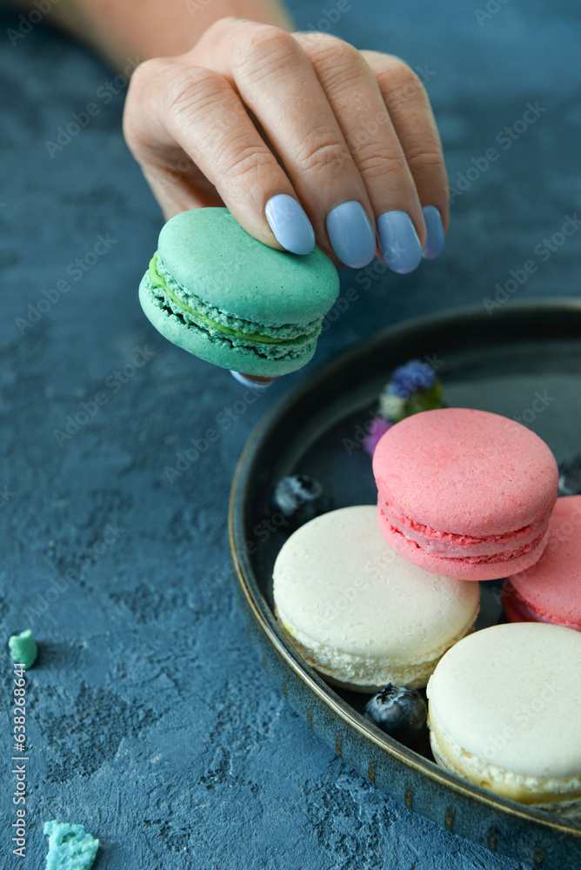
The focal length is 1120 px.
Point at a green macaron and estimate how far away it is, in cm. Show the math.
Position in the image: (237, 295)
Opposite edges: (151, 260), (320, 330)
Span in the image = sqrt((320 - 151)^2 + (330 - 260)^2) = 183 px
True span: about 4.2 cm
Distance from the camera = focal length * true span / span in the image = 1120 * 4.2 / 183 = 25.7 cm
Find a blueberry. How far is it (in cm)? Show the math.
Position in the image: (397, 712)
Opposite edges: (370, 699), (424, 724)
Span in the image = sqrt((424 - 370)^2 + (724 - 699)^2) = 60 px
True span: about 1.3 cm
Distance from the camera = focal length * true span / span in the image = 1120 * 1.3 / 60 = 24.3 cm
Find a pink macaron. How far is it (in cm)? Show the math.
Position in the image: (465, 493)
Opposite edges: (375, 453), (547, 528)
Span in the image = sqrt((547 - 375)^2 + (528 - 453)^2) = 188 px
True span: about 4.4 cm
Distance from the camera = focal length * true span / span in the image = 1120 * 4.4 / 188 = 26.2 cm
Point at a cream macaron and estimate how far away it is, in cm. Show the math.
Position in the image: (366, 604)
Opposite edges: (279, 553), (444, 651)
Span in the image = sqrt((444 - 279)^2 + (651 - 553)^2) = 192 px
True span: about 4.6 cm
Distance from the camera = focal length * true span / span in the image = 1120 * 4.6 / 192 = 26.8 cm
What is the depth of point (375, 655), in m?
0.261
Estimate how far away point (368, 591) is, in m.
0.271
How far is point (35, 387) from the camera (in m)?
0.367
